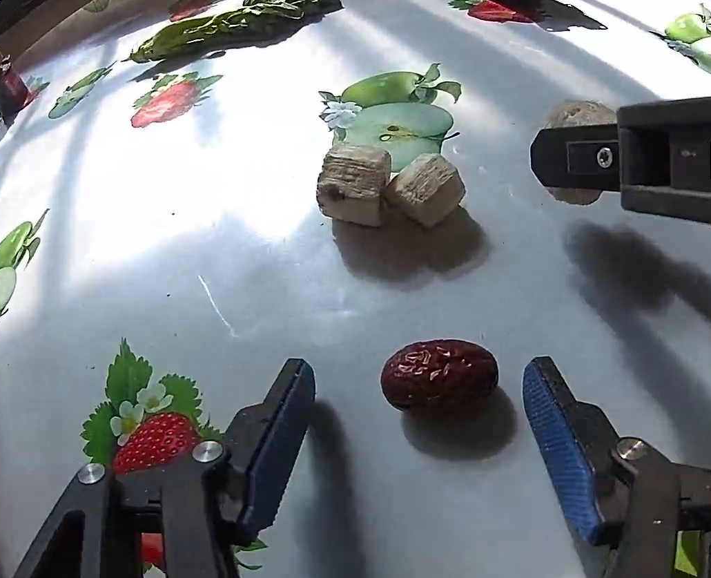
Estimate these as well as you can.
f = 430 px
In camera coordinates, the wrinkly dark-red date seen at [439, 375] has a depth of 4.3 in.
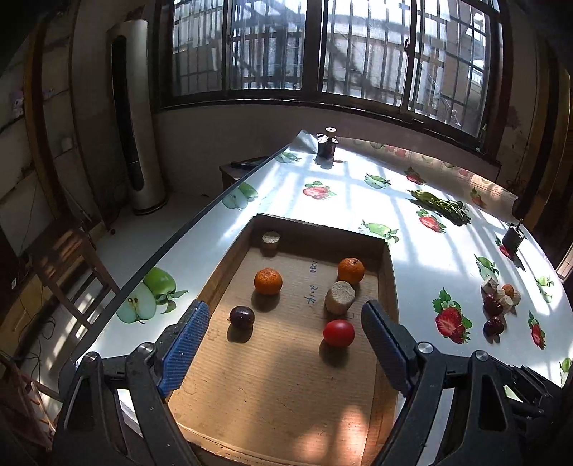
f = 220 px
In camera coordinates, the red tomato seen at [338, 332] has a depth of 7.9 in.
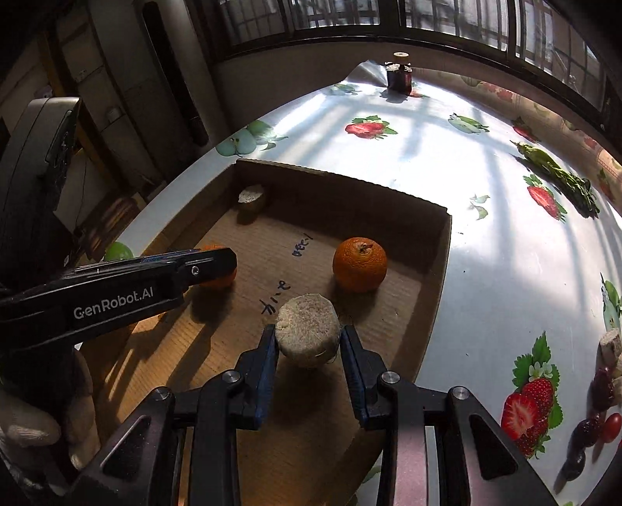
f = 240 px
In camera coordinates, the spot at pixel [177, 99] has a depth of 46.5 in.
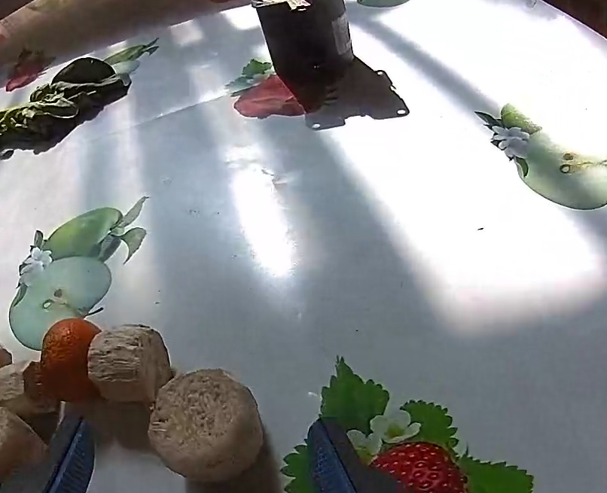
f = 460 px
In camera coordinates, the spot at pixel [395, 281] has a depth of 7.1 in.
